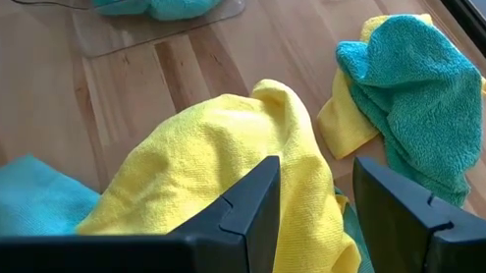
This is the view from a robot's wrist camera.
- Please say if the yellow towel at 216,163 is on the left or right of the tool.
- left
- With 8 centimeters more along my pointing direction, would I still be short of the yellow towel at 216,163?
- yes
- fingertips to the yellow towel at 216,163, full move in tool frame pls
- left 7.8 centimeters, down 8.5 centimeters, forward 15.5 centimeters
